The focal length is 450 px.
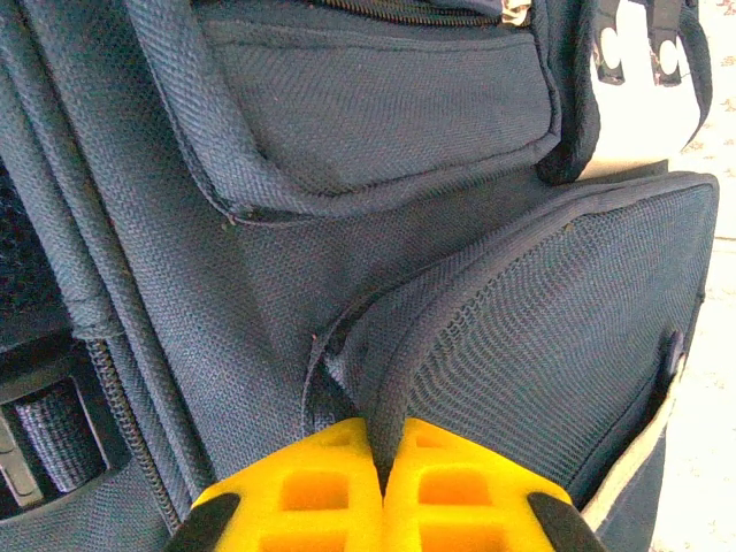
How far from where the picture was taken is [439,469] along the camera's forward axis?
71 millimetres

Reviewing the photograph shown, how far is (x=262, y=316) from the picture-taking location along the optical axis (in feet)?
0.33

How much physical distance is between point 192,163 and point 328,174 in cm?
2.6

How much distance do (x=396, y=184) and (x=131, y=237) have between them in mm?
58

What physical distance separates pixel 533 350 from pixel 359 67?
87 millimetres

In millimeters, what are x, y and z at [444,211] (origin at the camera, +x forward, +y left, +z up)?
(128, -23, 18)

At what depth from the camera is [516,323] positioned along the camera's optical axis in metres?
0.12

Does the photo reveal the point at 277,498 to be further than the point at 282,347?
No

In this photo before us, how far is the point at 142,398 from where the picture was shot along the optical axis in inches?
4.02

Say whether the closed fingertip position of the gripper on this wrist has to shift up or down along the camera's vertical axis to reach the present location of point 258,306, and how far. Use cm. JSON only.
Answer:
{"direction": "up", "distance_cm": 2.8}

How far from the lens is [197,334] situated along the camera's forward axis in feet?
0.31

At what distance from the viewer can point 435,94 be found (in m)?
0.12

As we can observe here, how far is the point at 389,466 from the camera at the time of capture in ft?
0.23

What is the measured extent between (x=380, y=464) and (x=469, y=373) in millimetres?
46

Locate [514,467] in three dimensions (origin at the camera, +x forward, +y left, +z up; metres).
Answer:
(0.069, -0.023, -0.030)

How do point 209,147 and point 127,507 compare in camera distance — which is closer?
point 209,147

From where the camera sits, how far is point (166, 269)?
0.299 feet

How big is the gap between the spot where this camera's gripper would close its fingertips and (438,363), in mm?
23

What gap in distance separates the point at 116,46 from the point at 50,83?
14 millimetres

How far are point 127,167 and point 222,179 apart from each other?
1.9 centimetres

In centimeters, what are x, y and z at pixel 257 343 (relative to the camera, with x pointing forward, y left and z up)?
(9.9, 2.4, -1.5)

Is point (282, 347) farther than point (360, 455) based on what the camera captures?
Yes

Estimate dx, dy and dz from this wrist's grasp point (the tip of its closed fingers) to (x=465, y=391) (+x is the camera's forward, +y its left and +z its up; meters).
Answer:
(0.018, -0.023, 0.006)

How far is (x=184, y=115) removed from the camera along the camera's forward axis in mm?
80

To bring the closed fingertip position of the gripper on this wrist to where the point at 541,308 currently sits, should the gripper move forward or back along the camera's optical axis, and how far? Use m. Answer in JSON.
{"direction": "forward", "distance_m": 0.031}
